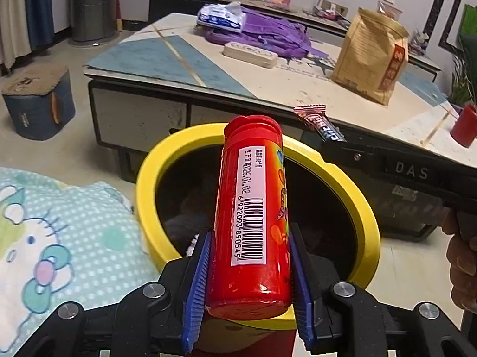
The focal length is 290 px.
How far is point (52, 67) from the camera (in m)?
1.020
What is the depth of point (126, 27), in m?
2.087
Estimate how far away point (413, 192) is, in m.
0.739
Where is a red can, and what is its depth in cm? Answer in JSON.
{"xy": [249, 285], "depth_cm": 8.7}
